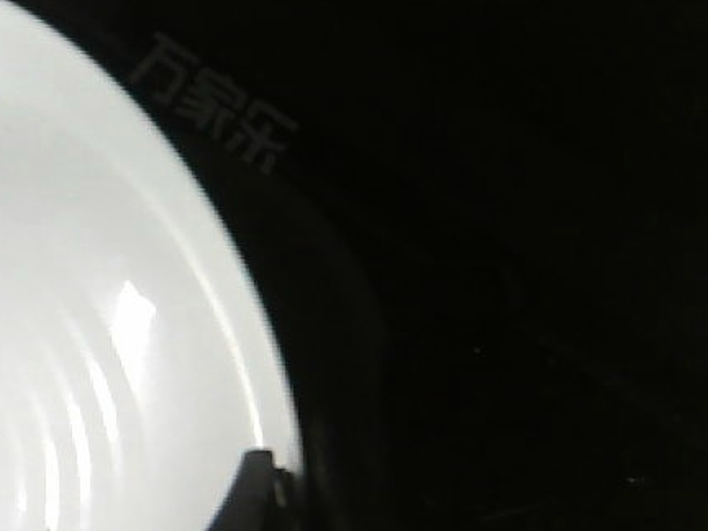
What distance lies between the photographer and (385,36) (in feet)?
0.646

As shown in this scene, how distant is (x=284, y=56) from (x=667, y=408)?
12.2 centimetres

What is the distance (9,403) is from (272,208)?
7.8 cm

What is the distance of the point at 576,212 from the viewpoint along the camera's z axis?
192 mm

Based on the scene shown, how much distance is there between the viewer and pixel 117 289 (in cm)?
14.5

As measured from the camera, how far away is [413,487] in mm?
198

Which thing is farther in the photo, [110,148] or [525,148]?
[525,148]

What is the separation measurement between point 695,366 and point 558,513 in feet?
0.154

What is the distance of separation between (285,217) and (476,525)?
89 mm

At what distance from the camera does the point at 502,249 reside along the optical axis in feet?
0.634

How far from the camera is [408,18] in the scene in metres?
0.197

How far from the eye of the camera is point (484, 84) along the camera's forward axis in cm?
19.4

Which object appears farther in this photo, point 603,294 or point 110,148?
point 603,294

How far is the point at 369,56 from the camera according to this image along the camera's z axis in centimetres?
19.7

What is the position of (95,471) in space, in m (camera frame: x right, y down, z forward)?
(-0.049, 0.039, 0.150)

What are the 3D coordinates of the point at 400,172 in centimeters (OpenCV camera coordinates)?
(1.1, -2.2, 19.5)

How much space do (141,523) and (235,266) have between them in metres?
0.053

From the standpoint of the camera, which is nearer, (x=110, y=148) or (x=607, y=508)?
(x=110, y=148)

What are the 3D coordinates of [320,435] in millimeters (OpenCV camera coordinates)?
(-5, 24, 112)

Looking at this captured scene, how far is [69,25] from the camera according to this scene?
0.205 m

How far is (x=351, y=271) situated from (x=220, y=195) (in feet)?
0.123
